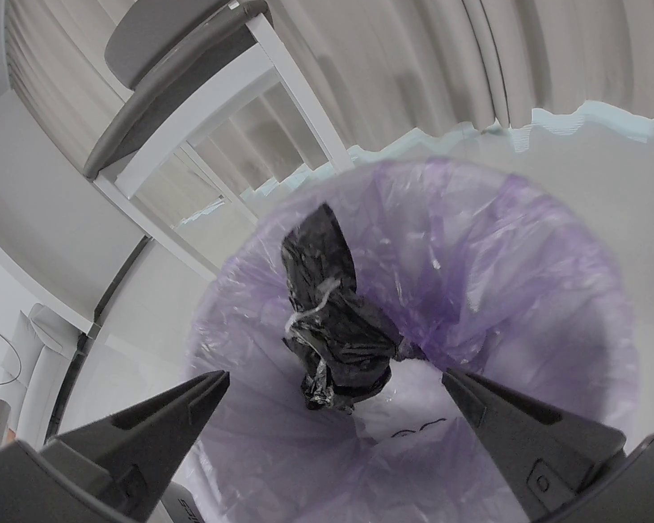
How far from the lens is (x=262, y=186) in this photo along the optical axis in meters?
1.050

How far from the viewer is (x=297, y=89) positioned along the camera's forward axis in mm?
265

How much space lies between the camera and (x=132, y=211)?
1.045 ft

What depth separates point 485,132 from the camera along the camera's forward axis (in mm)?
486

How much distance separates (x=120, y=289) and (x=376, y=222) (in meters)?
2.879

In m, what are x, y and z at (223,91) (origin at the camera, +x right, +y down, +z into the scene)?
(-0.138, -0.224, 0.246)

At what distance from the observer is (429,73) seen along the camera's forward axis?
16.81 inches

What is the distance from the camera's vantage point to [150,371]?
64.7cm

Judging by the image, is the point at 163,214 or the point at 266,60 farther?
the point at 163,214

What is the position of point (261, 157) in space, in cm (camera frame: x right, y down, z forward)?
(-25.3, -39.9, 82.8)

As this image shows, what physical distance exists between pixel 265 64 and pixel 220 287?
0.926 ft

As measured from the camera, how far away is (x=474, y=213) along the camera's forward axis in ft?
0.344

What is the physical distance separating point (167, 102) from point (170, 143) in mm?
59

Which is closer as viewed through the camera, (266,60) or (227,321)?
(227,321)

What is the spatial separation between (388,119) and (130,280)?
2.463 metres

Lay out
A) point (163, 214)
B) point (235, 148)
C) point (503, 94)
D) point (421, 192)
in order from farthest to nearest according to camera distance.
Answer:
point (163, 214)
point (235, 148)
point (503, 94)
point (421, 192)

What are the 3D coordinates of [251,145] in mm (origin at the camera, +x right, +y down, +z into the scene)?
(-287, -437, 793)

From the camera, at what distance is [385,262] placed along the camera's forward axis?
0.181 metres

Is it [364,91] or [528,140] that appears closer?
[528,140]

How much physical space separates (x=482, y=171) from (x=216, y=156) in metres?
1.135

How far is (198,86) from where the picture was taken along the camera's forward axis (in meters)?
0.237

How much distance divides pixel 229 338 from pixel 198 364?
0.029 metres

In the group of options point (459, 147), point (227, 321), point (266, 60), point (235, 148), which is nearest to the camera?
point (227, 321)
